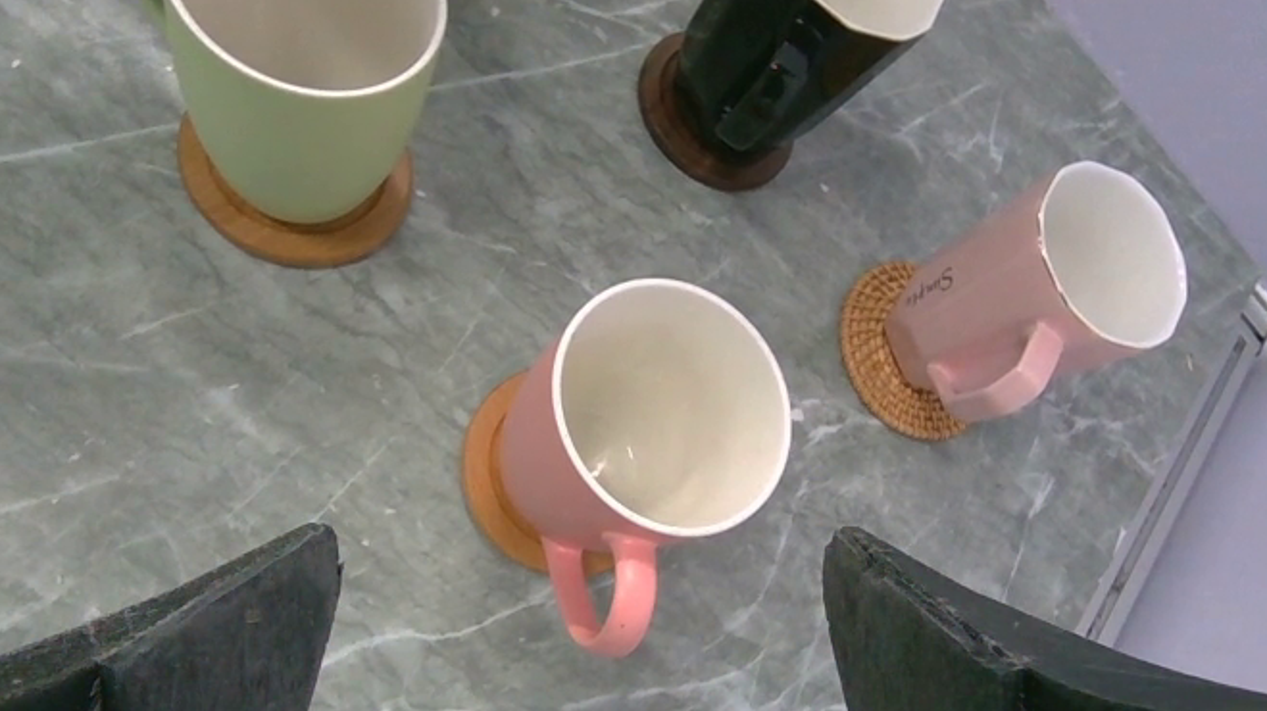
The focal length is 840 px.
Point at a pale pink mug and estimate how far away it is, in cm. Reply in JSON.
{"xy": [1046, 296], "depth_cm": 32.5}
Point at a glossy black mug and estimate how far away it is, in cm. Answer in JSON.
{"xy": [785, 47], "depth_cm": 32.7}
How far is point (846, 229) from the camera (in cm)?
44.7
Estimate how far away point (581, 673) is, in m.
0.34
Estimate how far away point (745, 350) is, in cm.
27.7
